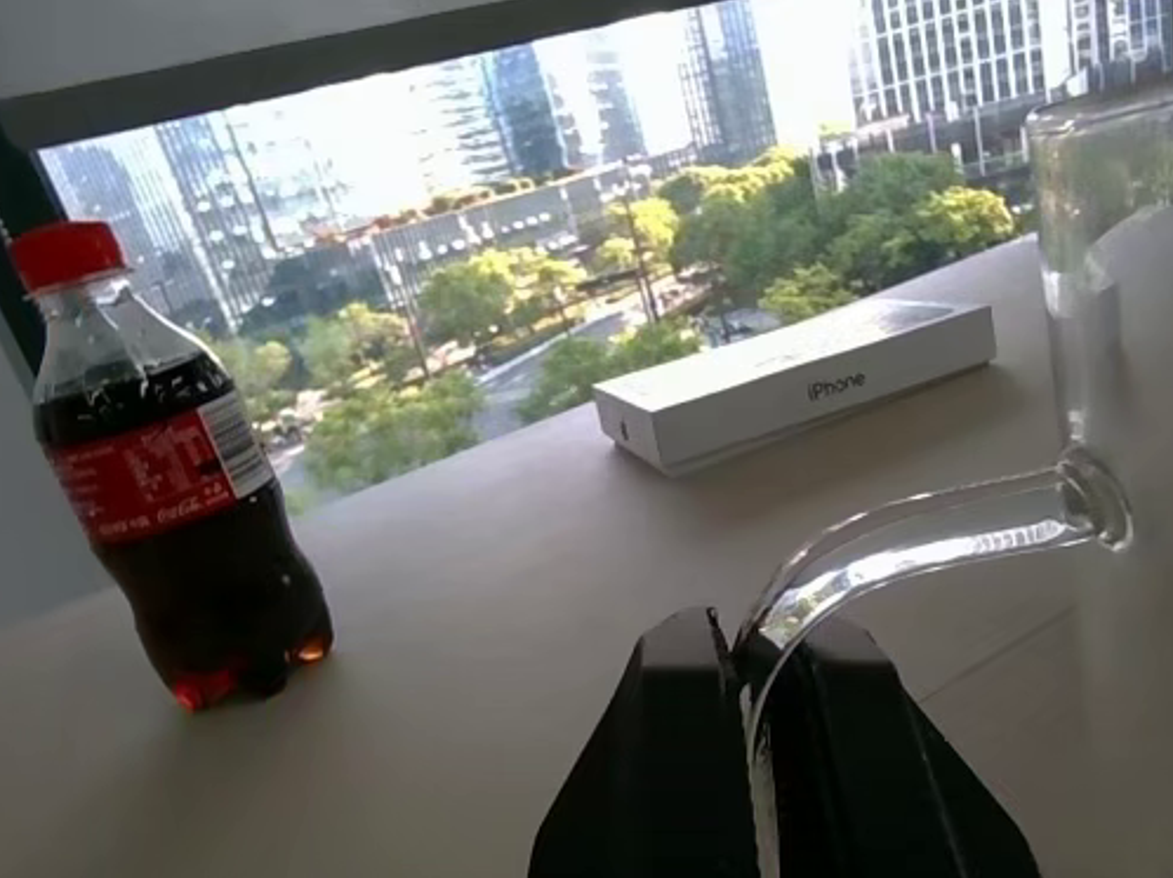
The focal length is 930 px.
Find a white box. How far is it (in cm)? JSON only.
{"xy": [698, 410], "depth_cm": 42.0}
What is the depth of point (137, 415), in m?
0.27
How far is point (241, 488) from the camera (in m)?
0.28
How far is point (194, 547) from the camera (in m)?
0.28
